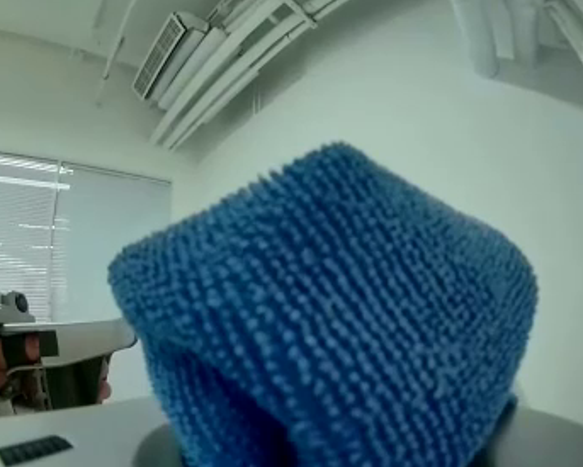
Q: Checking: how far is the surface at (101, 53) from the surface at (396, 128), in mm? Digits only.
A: 2765
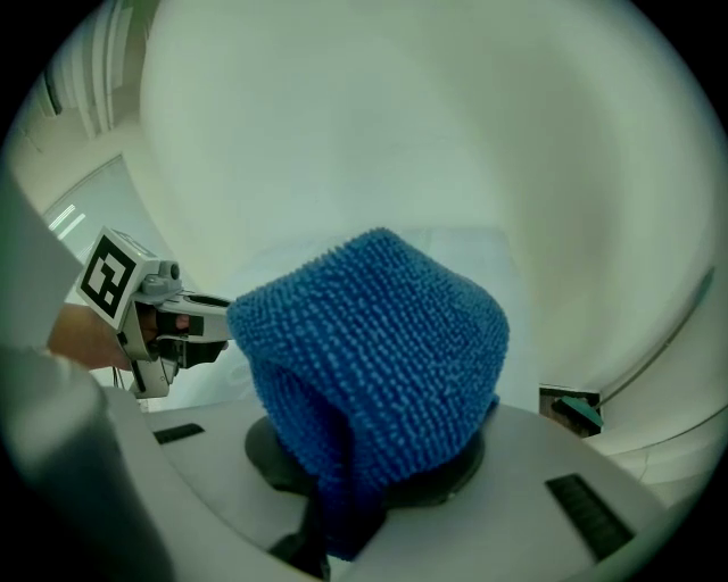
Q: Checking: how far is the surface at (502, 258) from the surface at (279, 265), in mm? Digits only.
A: 527
